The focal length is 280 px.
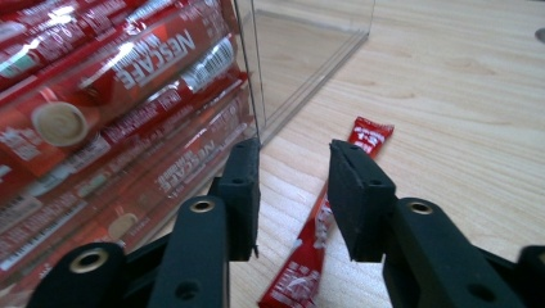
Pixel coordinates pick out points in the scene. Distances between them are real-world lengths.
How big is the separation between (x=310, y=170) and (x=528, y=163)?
13.3cm

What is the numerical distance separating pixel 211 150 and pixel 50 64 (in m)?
0.08

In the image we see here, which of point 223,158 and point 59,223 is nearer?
point 59,223

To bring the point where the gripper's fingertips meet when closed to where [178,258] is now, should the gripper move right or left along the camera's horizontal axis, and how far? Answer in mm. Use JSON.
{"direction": "left", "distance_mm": 27}

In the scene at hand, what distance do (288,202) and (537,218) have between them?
13.1 centimetres

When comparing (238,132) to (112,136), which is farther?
(238,132)

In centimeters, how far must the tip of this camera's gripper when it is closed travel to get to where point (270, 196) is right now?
6.0

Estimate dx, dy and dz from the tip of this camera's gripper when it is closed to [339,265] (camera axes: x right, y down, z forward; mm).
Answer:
(25, 49, 26)

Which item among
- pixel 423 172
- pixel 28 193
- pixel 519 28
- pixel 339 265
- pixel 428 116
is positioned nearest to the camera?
pixel 28 193

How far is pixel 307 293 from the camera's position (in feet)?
0.38

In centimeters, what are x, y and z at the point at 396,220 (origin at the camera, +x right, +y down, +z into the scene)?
(3.1, 1.7, 6.9)

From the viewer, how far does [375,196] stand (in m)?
0.07

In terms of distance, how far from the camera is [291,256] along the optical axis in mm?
129

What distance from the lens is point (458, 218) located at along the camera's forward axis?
0.490 feet

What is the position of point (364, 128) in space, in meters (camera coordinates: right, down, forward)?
(0.063, -0.017, 0.191)

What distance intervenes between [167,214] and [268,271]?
64 mm

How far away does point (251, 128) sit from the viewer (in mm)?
190

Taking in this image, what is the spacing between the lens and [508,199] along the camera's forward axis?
0.15 meters

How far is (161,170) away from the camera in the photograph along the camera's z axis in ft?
0.46

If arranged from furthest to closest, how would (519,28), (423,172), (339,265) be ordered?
(519,28), (423,172), (339,265)

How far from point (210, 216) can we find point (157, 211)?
0.09 m

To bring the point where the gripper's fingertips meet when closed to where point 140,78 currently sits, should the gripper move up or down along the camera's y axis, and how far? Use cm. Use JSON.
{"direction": "up", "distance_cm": 3.6}

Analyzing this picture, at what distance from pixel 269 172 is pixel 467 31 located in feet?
0.86

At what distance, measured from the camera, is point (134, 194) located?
0.431 ft

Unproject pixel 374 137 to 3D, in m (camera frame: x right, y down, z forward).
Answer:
(0.068, -0.010, 0.186)

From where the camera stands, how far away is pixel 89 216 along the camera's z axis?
0.12 m
